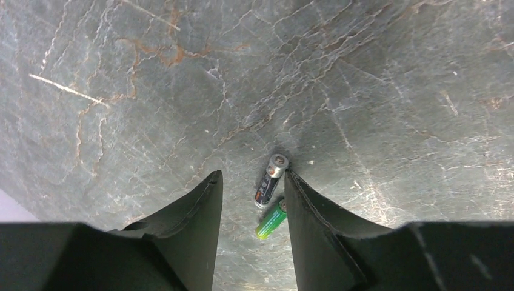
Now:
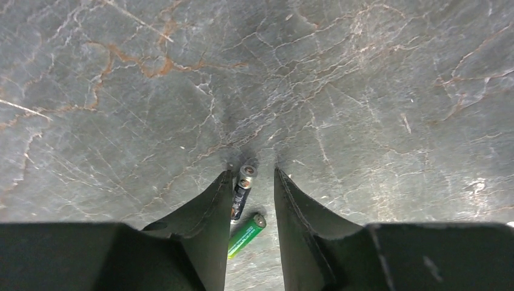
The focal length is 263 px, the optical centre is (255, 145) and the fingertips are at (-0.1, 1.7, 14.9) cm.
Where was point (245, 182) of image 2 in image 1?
[271, 170]
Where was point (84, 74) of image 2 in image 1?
[122, 67]
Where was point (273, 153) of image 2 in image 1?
[290, 138]
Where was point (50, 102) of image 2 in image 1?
[105, 92]
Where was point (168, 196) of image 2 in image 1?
[203, 175]
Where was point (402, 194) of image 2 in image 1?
[454, 191]
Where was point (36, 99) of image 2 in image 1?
[97, 91]
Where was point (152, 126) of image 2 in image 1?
[179, 111]
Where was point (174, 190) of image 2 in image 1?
[207, 170]
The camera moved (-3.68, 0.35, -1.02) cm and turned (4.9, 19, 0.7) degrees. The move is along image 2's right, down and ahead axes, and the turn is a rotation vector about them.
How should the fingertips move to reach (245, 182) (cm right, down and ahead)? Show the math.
In image 1: (271, 170)
Lens distortion: small
Without the rotation = (271, 170) rotated by (-4.9, -19, -0.7) degrees = (182, 195)
Disparity in x = 182 - 245 = -63 px
Pixels from centre = 182 - 255 = -73 px
Depth = (focal length · move right - pixels from centre · move ahead) / disparity = (263 · (-3.68) - (-73) · (-1.02)) / (-63) = (-967.84 - 74.46) / (-63) = -1042.3 / (-63) = 16.5 cm
Right of the camera = (x - centre x) · depth / focal length = (245 - 255) · 16.5 / 263 = -0.6 cm
Down from the camera = (y - centre y) · depth / focal length = (182 - 145) · 16.5 / 263 = 2.3 cm
Offset = (right, down, depth) - fingertips = (-0.6, 2.3, 16.5) - (-0.1, 1.7, 14.9) = (-0.5, 0.6, 1.6) cm
If I closed now, would that point be between the fingertips? maybe
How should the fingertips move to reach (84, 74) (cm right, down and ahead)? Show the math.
In image 1: (122, 67)
Lens distortion: small
Without the rotation = (122, 67) rotated by (-4.9, -19, -0.7) degrees = (-11, 76)
Disparity in x = -11 - 84 = -95 px
Pixels from centre = -11 - 255 = -266 px
Depth = (focal length · move right - pixels from centre · move ahead) / disparity = (263 · (-3.68) - (-266) · (-1.02)) / (-95) = (-967.84 - 271.32) / (-95) = -1239.16 / (-95) = 13.0 cm
Right of the camera = (x - centre x) · depth / focal length = (84 - 255) · 13.0 / 263 = -8.5 cm
Down from the camera = (y - centre y) · depth / focal length = (74 - 145) · 13.0 / 263 = -3.5 cm
Offset = (right, down, depth) - fingertips = (-8.5, -3.5, 13.0) - (-0.1, 1.7, 14.9) = (-8.4, -5.2, -1.9) cm
If I closed now, would that point be between the fingertips? no
